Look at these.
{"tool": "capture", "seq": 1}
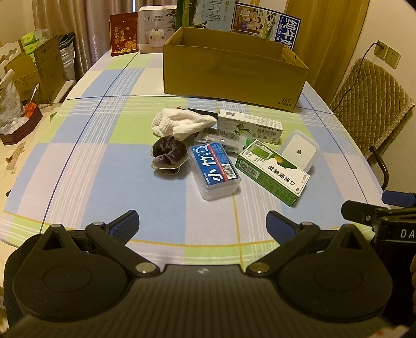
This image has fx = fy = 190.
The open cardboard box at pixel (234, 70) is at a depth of 38.5 centimeters.
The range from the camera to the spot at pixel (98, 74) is 50.2 centimeters.
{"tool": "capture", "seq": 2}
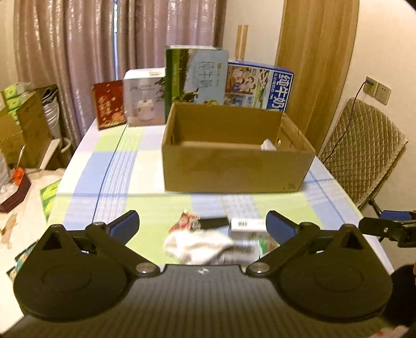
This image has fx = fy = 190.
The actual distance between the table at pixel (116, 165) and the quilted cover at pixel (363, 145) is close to 104.1 centimeters.
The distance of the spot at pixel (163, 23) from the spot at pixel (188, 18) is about 20.0 centimeters.
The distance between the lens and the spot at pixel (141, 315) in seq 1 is 3.8 centimeters.
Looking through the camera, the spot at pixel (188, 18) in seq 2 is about 115.5 centimeters away.
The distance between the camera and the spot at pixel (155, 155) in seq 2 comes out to 53.3 centimeters.
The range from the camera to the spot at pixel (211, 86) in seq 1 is 42.5 centimeters.
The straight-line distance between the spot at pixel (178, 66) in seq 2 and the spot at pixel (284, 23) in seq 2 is 49.7 centimeters.
